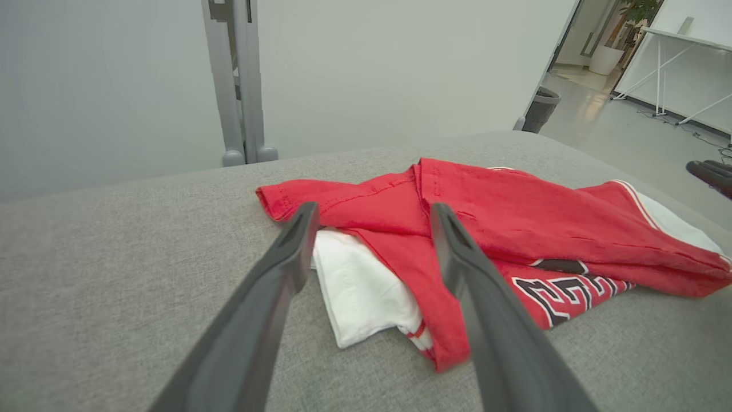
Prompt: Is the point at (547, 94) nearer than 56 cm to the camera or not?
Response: No.

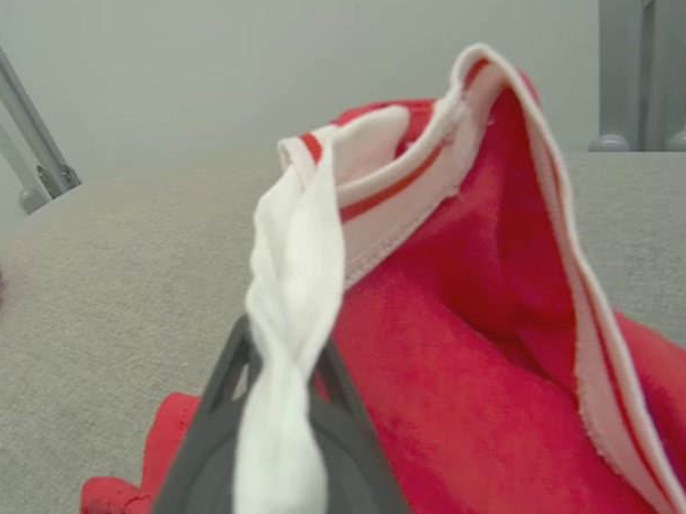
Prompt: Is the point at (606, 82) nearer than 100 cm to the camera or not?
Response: Yes.

